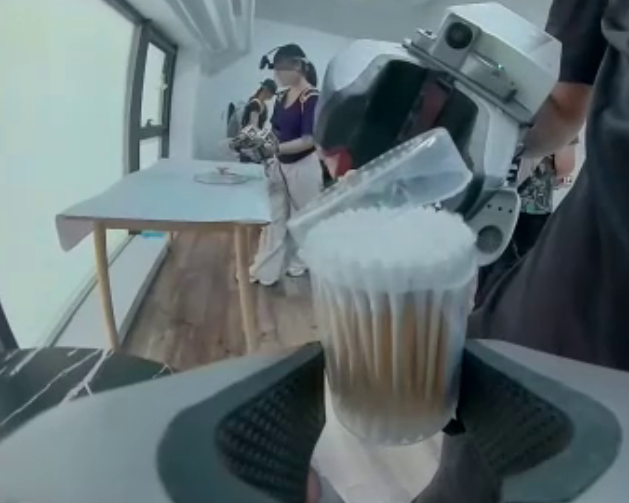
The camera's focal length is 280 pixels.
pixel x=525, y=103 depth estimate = 12.7 cm
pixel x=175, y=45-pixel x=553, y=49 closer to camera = pixel x=553, y=49
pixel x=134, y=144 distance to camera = 207.3 cm
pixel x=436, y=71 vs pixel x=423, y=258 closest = pixel x=423, y=258
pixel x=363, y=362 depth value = 8.1 cm
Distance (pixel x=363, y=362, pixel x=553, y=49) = 22.6 cm
